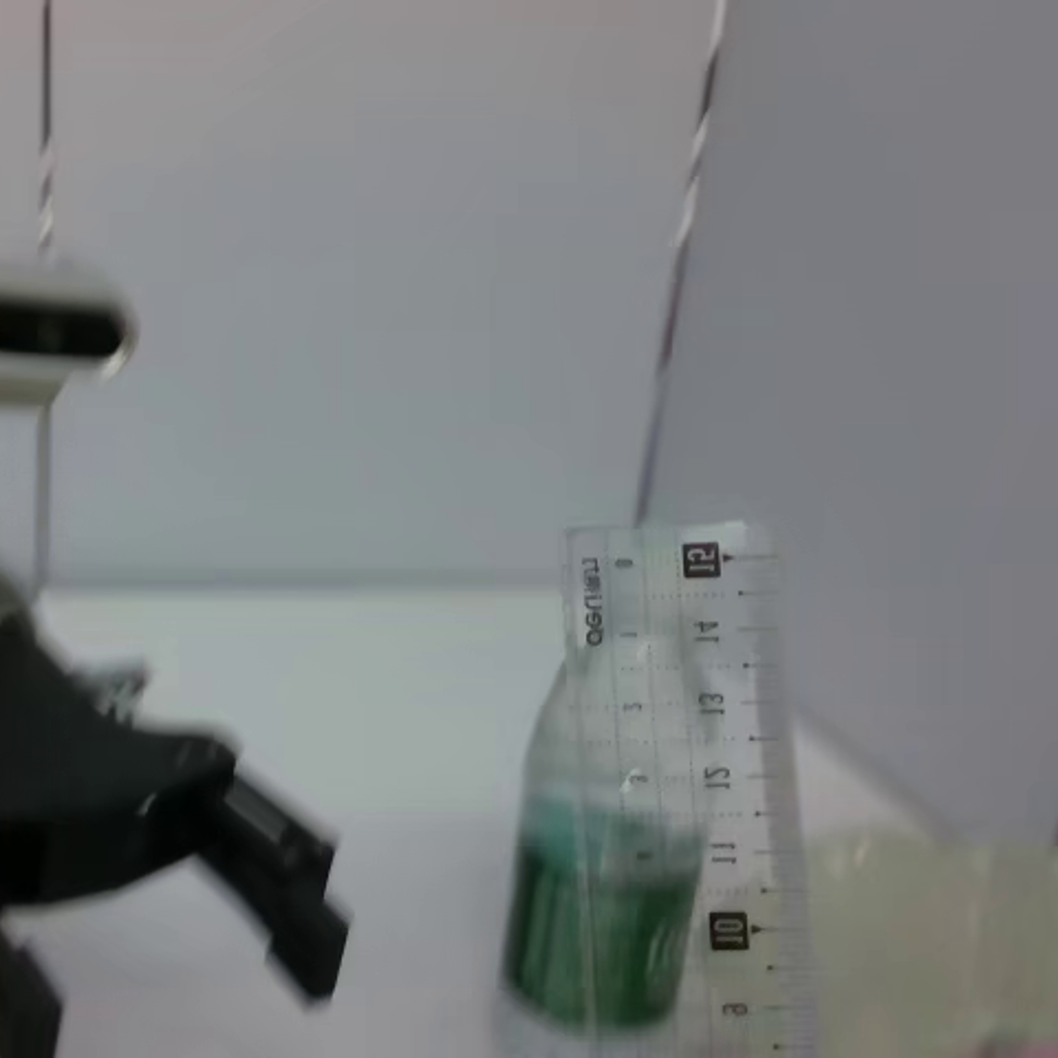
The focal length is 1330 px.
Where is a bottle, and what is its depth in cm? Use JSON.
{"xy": [607, 871], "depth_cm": 40.1}
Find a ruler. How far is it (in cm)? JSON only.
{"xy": [671, 607], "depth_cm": 39.5}
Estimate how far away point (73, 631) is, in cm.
76.7
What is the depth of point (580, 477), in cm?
89.8
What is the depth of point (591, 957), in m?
0.409
